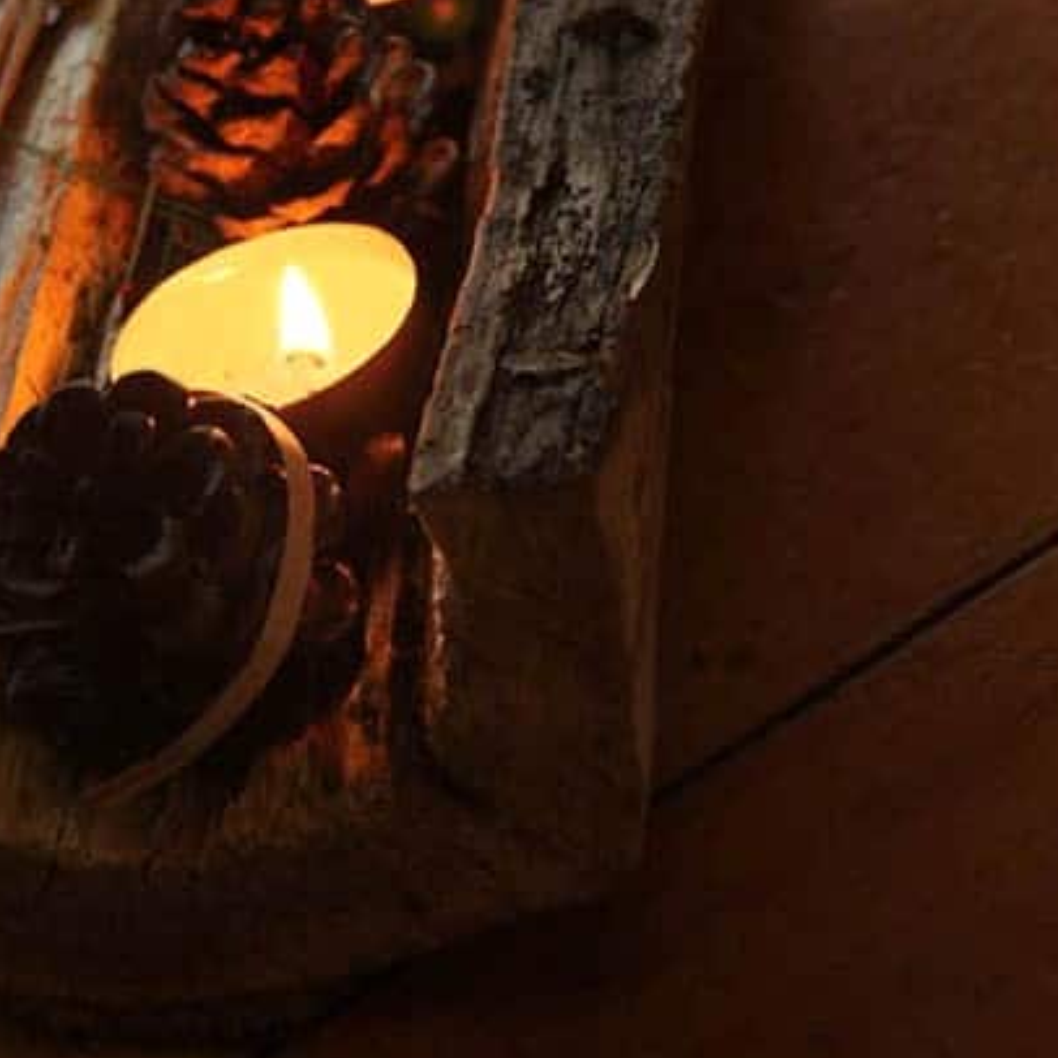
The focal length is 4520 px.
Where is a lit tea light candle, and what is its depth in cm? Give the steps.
Pixel: (277, 314)
Opposite edges: (113, 355), (418, 280)
Apparent size = √((418 - 113)² + (355 - 280)²) = 314 px
Physical size ≈ 4.0 cm
Depth = focal length · physical size / apparent size = 4520 · 4.0 / 314 = 57.6 cm
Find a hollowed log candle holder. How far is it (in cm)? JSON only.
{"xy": [517, 308], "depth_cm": 52.6}
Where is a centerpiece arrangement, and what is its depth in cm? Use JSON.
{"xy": [298, 142], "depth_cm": 56.9}
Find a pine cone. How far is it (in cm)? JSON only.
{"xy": [142, 566], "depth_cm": 51.0}
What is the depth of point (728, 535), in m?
0.58
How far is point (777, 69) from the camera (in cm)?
65.9
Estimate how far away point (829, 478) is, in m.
0.59
